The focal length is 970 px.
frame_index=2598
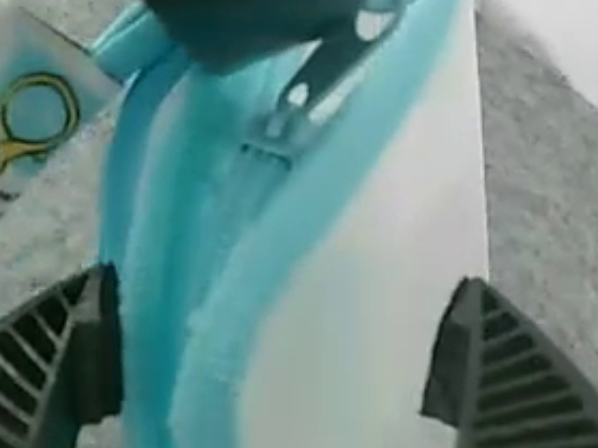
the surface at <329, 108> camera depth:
14.0 centimetres
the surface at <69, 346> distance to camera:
11.7 centimetres
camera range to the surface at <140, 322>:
15.0 centimetres
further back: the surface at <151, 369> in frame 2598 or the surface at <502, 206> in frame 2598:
the surface at <502, 206> in frame 2598
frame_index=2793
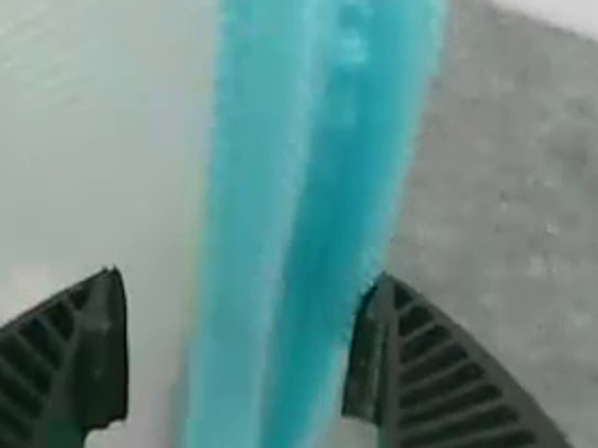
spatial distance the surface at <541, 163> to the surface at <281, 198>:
26.7 centimetres
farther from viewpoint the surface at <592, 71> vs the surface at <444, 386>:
the surface at <592, 71>
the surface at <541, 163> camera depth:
37.6 centimetres
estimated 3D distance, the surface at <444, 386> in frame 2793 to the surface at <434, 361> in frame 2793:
0.5 centimetres
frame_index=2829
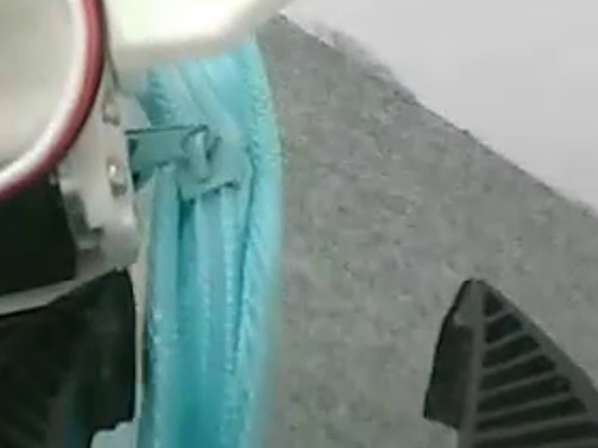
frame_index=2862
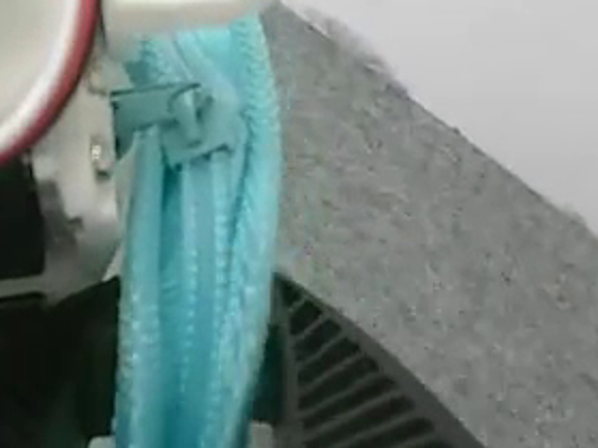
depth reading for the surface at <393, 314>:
40.3 centimetres
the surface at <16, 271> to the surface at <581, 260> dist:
38.5 centimetres
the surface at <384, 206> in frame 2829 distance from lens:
44.8 centimetres
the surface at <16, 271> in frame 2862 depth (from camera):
11.8 centimetres
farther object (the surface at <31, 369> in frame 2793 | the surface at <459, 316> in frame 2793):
the surface at <459, 316> in frame 2793
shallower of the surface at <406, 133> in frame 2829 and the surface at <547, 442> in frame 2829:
the surface at <547, 442> in frame 2829
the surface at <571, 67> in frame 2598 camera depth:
46.3 centimetres
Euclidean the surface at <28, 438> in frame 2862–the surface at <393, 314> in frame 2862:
31.2 centimetres
